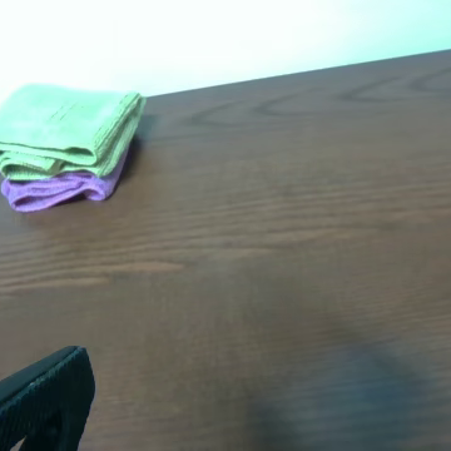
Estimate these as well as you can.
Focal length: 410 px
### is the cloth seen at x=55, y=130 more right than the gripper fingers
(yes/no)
No.

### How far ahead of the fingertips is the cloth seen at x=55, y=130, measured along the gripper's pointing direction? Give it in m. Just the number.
0.318

